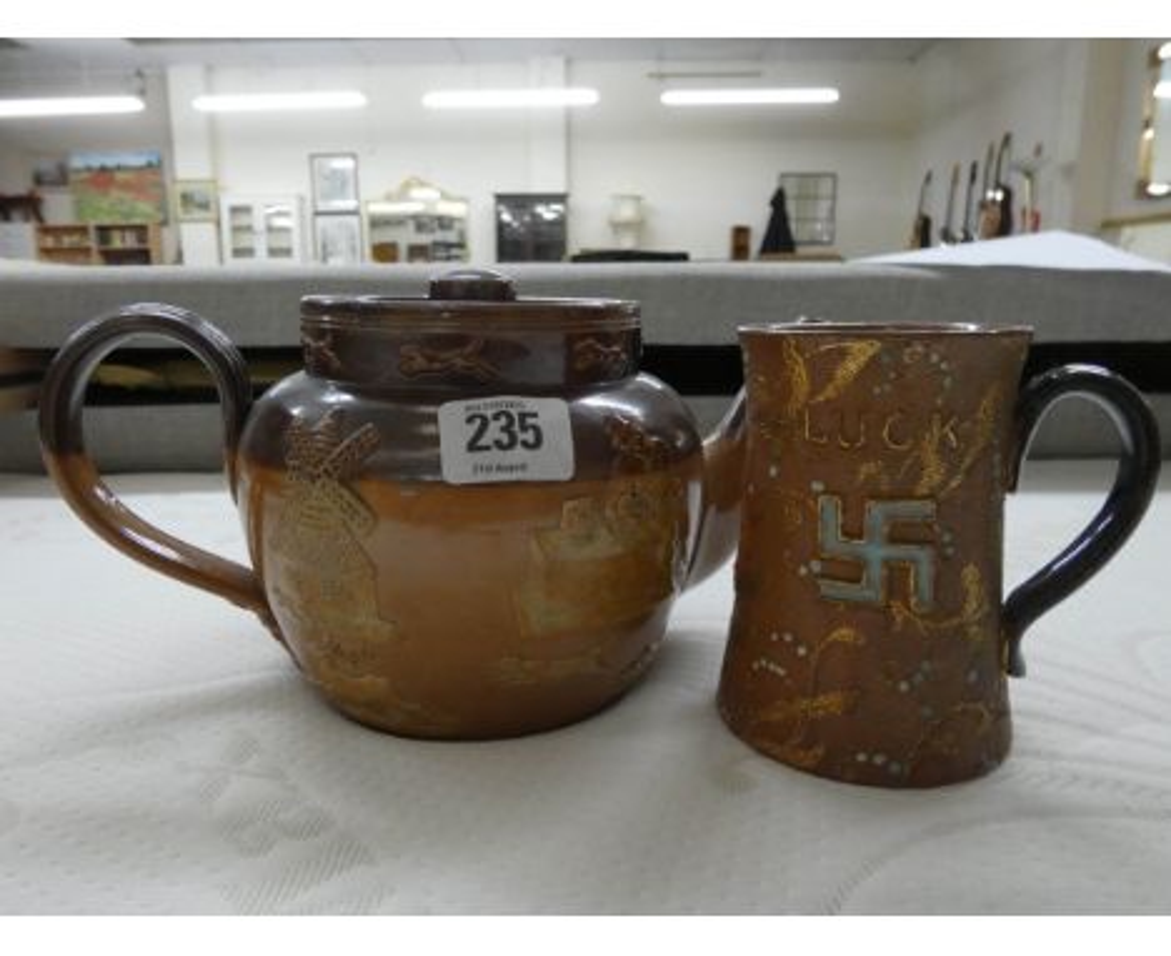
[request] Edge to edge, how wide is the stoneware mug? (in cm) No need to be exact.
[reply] Around 13 cm, I'd say.
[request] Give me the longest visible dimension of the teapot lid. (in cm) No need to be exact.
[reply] Somewhere around 9 cm.
